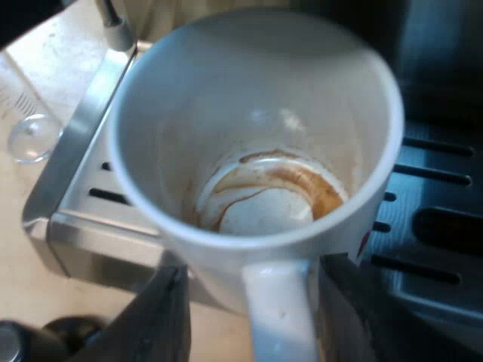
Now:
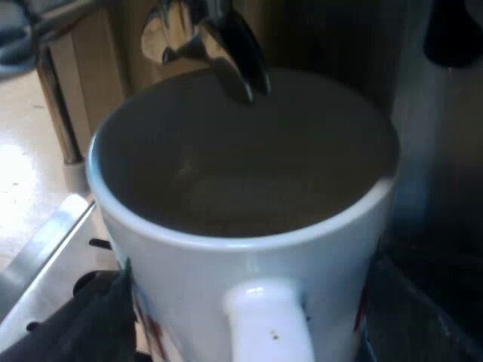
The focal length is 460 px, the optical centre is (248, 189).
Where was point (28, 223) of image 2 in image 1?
[72, 73]
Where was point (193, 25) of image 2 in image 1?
out of view
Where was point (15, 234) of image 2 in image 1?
[64, 84]
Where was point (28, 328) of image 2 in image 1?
[102, 167]
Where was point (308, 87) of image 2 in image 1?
out of view
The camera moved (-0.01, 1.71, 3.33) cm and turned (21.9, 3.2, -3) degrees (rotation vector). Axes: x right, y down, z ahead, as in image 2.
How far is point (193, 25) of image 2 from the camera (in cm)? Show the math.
Match in image 1: out of view, so can't triangulate
Estimated depth ~ 11.5 cm
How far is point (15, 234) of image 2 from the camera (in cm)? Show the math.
Match in image 1: (64, 84)
Lens distortion: small
Corrected for the turn = (64, 84) rotated by (-21.9, -3.2, 3) degrees = (38, 252)
Disparity in x = 38 - 15 = 23 px
Pixels from centre = 38 - 248 = -210 px
Depth = (focal length * move right - pixels from centre * move ahead) / disparity = (460 * (-0.01) - (-210) * 3.33) / 23 = (-4.6 - (-699.3)) / 23 = 694.7 / 23 = 30.2 cm
